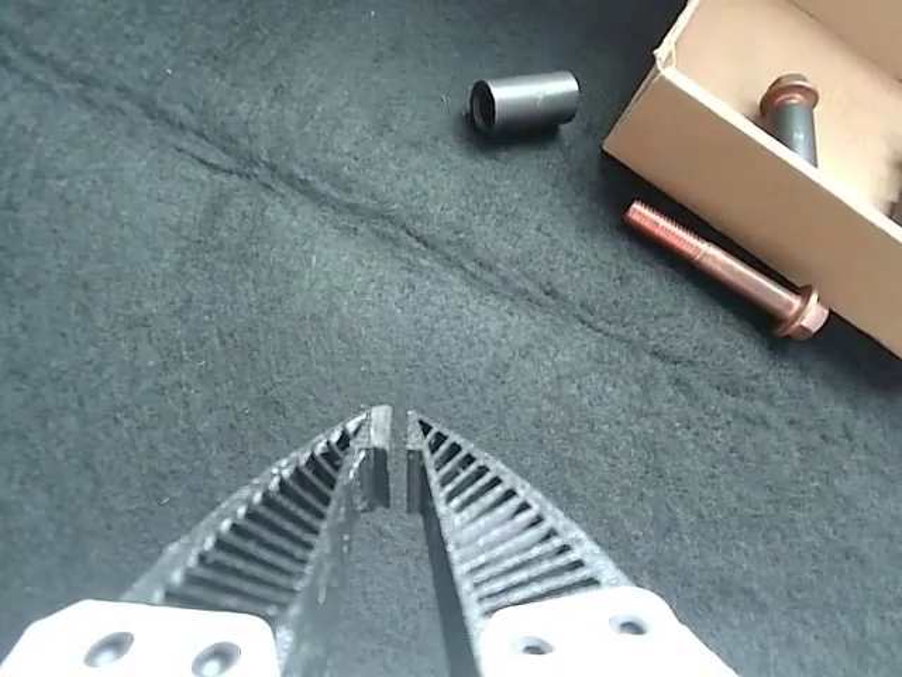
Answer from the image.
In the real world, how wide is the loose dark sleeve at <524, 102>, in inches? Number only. 0.8
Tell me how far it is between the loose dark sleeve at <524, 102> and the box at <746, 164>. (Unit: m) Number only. 0.076
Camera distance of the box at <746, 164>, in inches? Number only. 8.3
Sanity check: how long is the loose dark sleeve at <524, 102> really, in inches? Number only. 1.5
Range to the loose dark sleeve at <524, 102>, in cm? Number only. 22.2
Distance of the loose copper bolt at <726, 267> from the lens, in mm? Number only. 227
